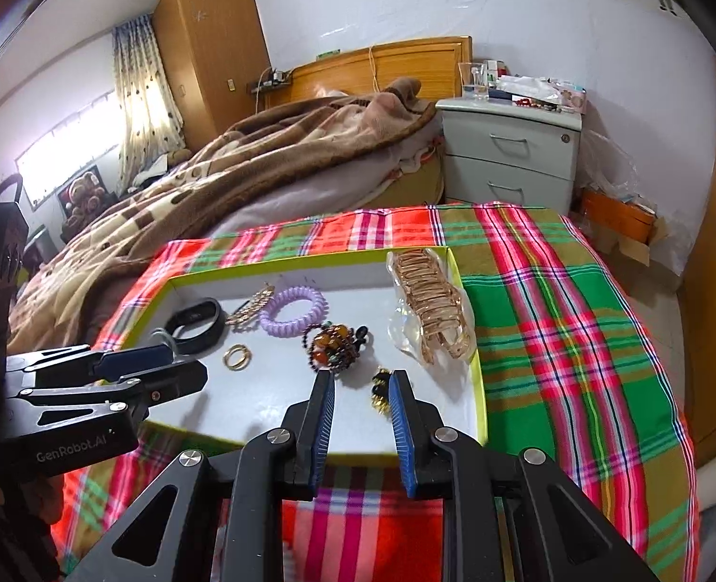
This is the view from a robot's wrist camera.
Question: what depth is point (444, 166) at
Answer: About 787 millimetres from the camera.

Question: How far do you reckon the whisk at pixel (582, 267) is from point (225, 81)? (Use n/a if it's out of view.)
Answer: n/a

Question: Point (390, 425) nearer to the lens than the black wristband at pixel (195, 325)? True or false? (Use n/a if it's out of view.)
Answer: true

